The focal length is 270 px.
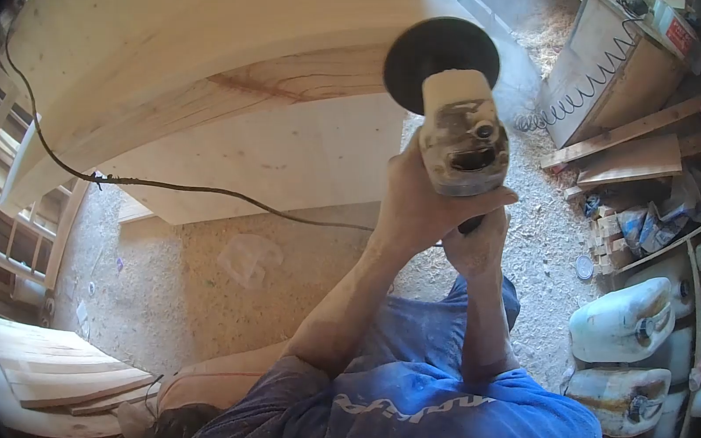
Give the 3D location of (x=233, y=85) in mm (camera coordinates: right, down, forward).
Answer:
(-112, -126, 216)

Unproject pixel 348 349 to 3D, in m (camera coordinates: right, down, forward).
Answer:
(-0.004, 0.167, 0.316)

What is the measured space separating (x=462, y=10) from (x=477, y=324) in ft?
1.268

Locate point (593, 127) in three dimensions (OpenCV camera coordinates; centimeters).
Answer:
(105.4, -39.9, 75.8)

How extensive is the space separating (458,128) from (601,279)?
48.12 inches

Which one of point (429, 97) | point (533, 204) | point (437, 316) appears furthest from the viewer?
point (533, 204)

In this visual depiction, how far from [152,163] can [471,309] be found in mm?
858

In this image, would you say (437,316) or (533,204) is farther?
(533,204)

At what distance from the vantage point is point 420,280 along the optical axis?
0.934m

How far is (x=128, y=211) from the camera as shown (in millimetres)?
1086

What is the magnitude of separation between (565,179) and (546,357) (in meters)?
0.777

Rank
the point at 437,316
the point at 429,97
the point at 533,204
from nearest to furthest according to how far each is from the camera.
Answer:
1. the point at 429,97
2. the point at 437,316
3. the point at 533,204

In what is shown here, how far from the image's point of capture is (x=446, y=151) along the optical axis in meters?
0.192

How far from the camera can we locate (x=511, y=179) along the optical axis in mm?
1005

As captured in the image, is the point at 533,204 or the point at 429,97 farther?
the point at 533,204

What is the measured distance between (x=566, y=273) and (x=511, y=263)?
0.285 meters

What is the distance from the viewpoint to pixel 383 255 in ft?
0.867

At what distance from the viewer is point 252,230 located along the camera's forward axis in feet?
3.470

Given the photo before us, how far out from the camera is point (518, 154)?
1051 millimetres

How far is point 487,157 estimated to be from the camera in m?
0.188

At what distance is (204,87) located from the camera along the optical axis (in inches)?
8.33

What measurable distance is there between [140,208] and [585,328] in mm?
2010
